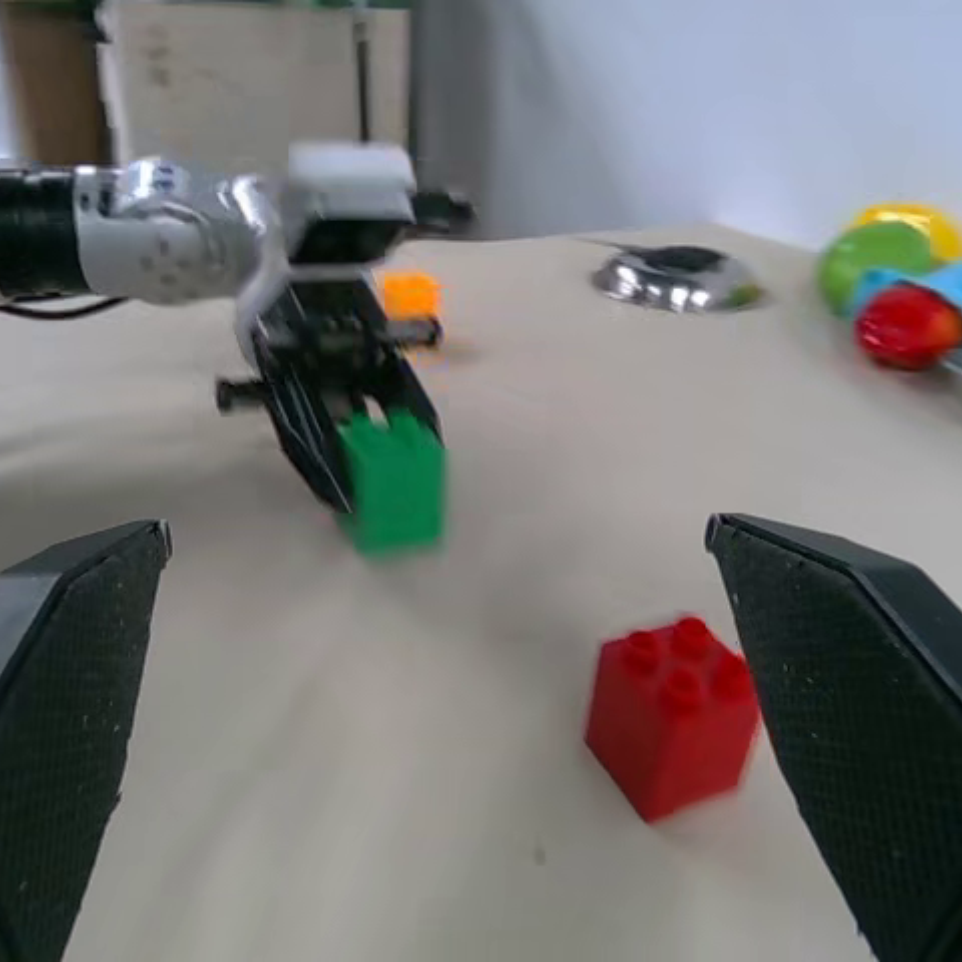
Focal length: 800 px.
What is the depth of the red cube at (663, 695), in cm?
21.3
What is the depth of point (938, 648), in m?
0.066
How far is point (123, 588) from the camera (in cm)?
8.8
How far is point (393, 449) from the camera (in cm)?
30.6
